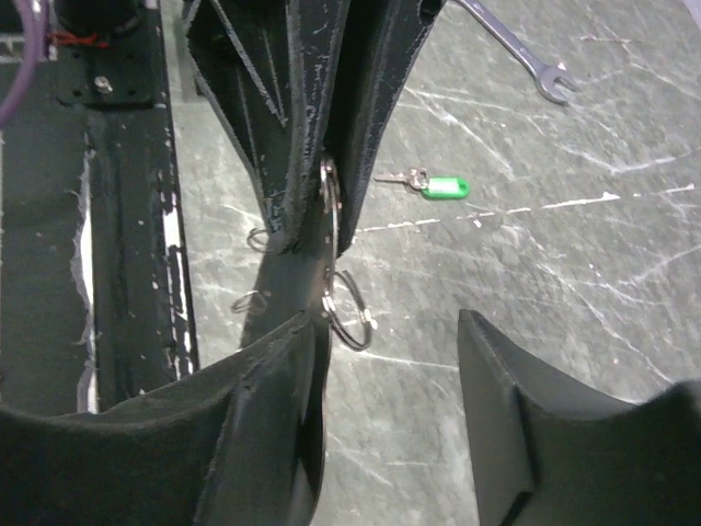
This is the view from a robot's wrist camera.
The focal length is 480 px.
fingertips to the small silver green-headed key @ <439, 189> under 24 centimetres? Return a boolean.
false
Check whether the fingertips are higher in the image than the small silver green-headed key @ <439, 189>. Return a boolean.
false
